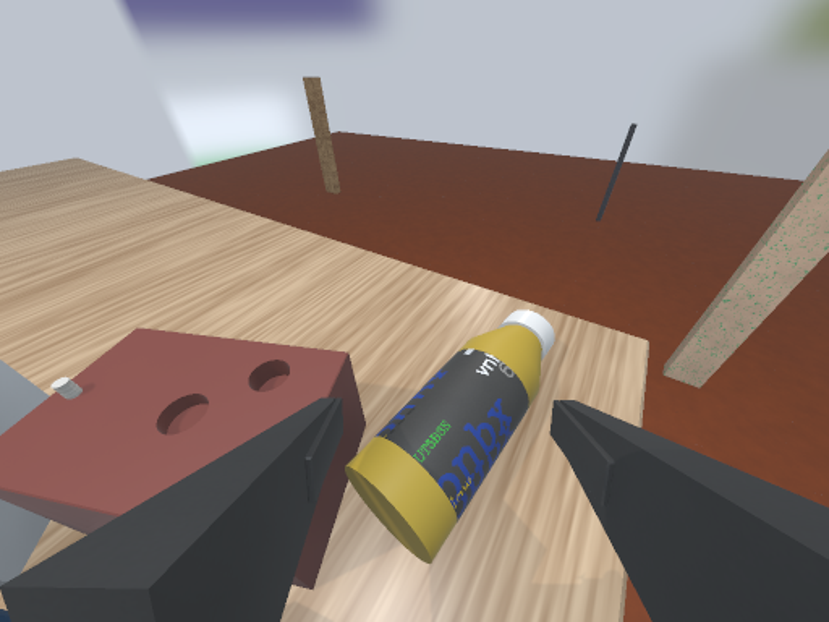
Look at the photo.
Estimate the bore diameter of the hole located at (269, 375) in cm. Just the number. 1.5
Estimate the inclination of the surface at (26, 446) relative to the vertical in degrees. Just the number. 90
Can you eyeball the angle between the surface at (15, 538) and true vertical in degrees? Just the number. 0
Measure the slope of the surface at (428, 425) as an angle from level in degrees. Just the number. 5
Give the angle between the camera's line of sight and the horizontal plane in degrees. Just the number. 40
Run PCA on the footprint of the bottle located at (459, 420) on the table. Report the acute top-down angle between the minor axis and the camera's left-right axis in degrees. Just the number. 42
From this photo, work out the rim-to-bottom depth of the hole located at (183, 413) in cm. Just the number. 0.7
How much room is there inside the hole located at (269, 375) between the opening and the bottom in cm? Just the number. 1.0
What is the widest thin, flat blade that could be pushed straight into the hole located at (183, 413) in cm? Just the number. 1.6
